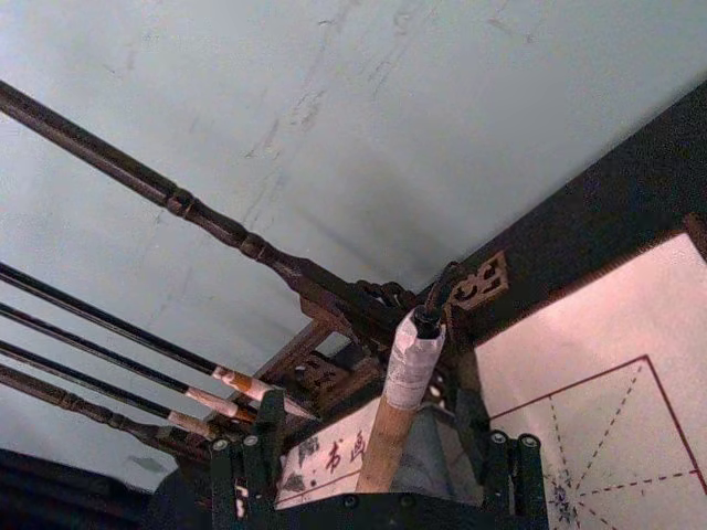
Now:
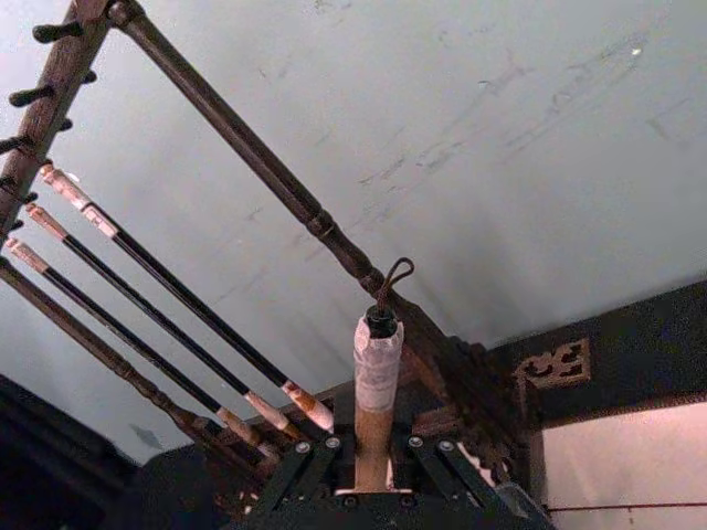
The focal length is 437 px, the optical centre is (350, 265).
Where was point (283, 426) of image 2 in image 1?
[233, 413]
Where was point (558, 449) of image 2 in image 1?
[489, 363]
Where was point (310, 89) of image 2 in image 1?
[163, 74]
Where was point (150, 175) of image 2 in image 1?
[45, 204]
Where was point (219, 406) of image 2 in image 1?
[169, 411]
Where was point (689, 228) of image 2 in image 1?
[563, 117]
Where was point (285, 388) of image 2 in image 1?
[216, 374]
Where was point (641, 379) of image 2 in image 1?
[550, 274]
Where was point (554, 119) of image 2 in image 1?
[402, 43]
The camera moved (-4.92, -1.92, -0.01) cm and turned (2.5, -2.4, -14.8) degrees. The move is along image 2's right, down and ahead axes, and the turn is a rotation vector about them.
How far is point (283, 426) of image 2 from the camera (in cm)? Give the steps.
Same point in image 1: (233, 413)
Lens distortion: small
Without the rotation = (233, 413) rotated by (-2.5, 2.4, 14.8) degrees = (214, 400)
Shift in x = 214 − 283 = -69 px
Pixels from centre = 214 − 350 = -136 px
Depth = (focal length × move right − pixels from centre × move ahead) / shift = (437 × (-4.92) − (-136) × (-0.01)) / (-69) = (-2150.04 − 1.36) / (-69) = -2151.4 / (-69) = 31.2 cm
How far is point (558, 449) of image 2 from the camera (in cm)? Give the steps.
Same point in image 1: (489, 363)
Lens distortion: small
Without the rotation = (489, 363) rotated by (-2.5, 2.4, 14.8) degrees = (478, 420)
Shift in x = 478 − 558 = -80 px
Pixels from centre = 478 − 350 = 128 px
Depth = (focal length × move right − pixels from centre × move ahead) / shift = (437 × (-4.92) − 128 × (-0.01)) / (-80) = (-2150.04 − (-1.28)) / (-80) = -2148.76 / (-80) = 26.9 cm
